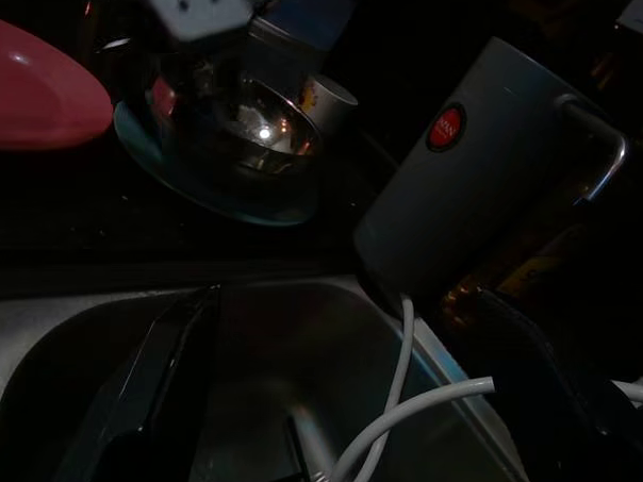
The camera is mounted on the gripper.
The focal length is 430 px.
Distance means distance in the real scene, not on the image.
1. Pixel 361,346 is how far from pixel 402,313? Reply in plain English.
Estimated: 5.7 cm.
2. depth from camera for pixel 14,351
Reply in plain English.
Approximately 23.5 cm.
3. What depth would a depth sensor at the camera report for pixel 402,313? Reply in plain English.
Looks like 44.8 cm.
4. How far from the camera would you say pixel 367,438 is? Reply in plain English.
It's about 30.1 cm away.
5. Under 60 cm from the camera, pixel 276,169? Reply YES or NO.
YES
